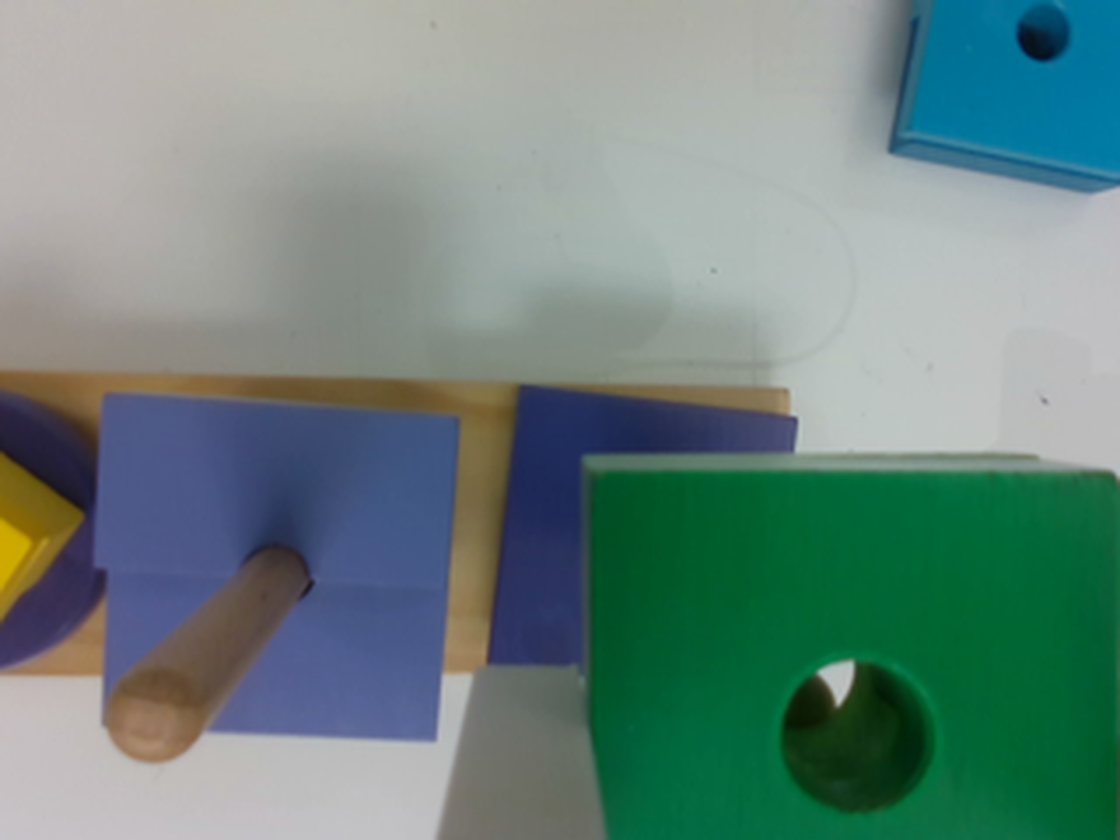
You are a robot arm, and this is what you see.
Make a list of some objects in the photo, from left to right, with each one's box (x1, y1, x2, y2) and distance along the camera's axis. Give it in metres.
- purple round block: [0, 392, 105, 668], 0.286 m
- yellow block: [0, 455, 84, 620], 0.263 m
- wooden peg board: [0, 374, 791, 676], 0.313 m
- purple square block: [94, 396, 458, 738], 0.237 m
- purple square block: [490, 388, 798, 665], 0.300 m
- blue block with hole: [892, 0, 1120, 192], 0.315 m

